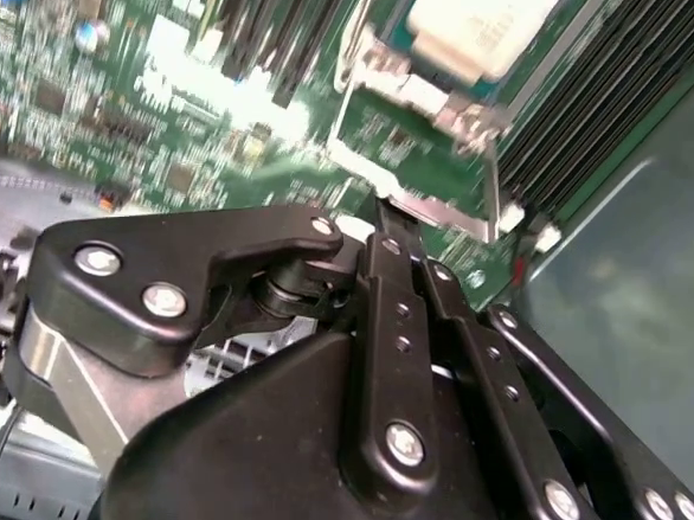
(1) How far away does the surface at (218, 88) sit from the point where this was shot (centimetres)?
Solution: Roughly 18.5 centimetres
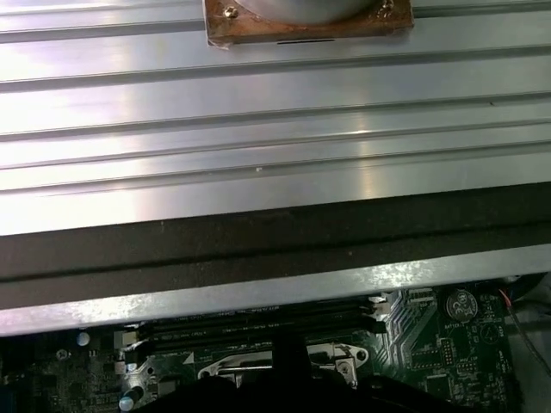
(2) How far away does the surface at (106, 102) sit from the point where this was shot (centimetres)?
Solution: Roughly 24.7 centimetres
